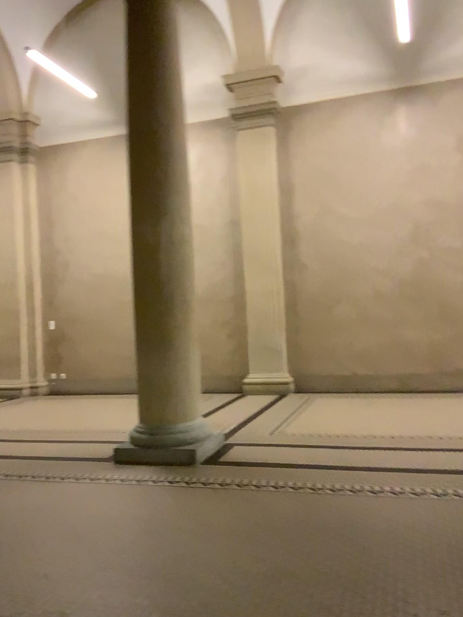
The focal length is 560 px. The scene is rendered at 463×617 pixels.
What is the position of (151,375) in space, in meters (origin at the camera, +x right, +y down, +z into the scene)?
(-0.66, 0.55, 4.58)

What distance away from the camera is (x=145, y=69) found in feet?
14.8

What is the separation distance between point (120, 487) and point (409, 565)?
6.68 ft

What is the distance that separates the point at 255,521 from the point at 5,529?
1.38 metres

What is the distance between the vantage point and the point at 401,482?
3707 mm

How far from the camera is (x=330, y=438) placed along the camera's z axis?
188 inches

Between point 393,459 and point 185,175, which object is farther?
point 185,175

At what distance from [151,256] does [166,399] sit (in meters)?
1.18

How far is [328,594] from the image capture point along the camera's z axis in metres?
2.25

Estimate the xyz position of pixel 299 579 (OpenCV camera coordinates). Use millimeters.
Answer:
(291, 1154, 2393)

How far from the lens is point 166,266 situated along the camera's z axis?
4.51 meters

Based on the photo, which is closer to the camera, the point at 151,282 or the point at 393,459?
the point at 393,459

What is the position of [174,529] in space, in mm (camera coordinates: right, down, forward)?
(-305, 1189, 3010)

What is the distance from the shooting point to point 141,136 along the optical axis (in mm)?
4568

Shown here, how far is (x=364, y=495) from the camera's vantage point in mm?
3472

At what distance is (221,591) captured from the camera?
231cm

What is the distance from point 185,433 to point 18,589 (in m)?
2.19

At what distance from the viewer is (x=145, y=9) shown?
14.7 feet

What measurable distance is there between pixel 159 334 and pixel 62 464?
4.17ft

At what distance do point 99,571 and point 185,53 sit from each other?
4061 millimetres
